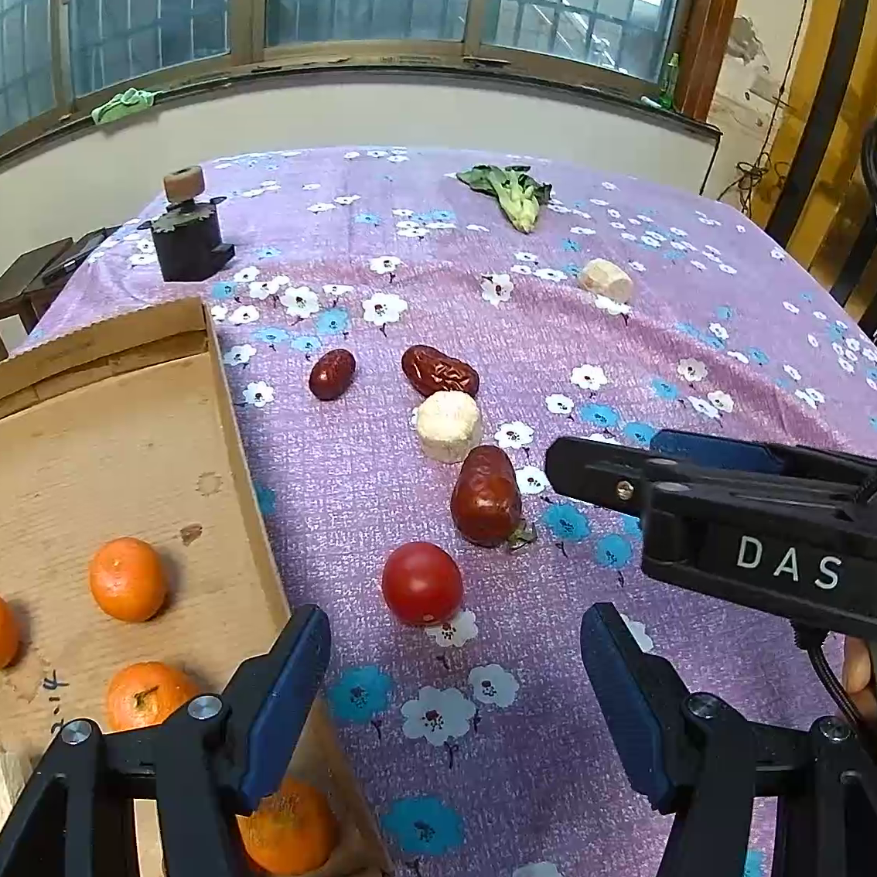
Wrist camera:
**Not the length, the width: how wide is the large red date?**
28mm

**Measure the width of the red tomato from the image.**
30mm

**How far off is the pale cylinder from whoever took this picture?**
317mm

**Give me the direct distance from the pale cylinder near x=606, y=278 to the white chunk near x=449, y=427.**
199mm

**How far apart are the dark grinder near x=189, y=232 and the large red date near x=486, y=495 in real space, point to point?**
307mm

**From the camera's point of view, is the white chunk or the dark grinder farther away?**
The dark grinder

**closer one? the green vegetable / the large red date**
The large red date

